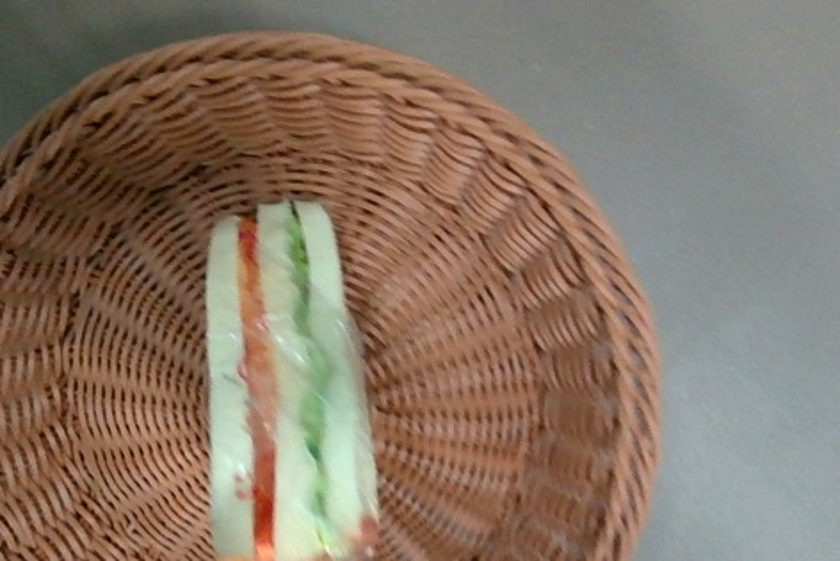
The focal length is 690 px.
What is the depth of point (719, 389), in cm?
31.4
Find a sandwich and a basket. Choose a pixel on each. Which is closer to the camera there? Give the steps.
Sandwich: at (289, 405), depth ~ 23.0 cm
Basket: at (22, 383), depth ~ 30.4 cm
Compare the depths: 23.0 < 30.4
Closer to the camera: sandwich
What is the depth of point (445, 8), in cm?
28.6
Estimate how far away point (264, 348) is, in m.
0.242
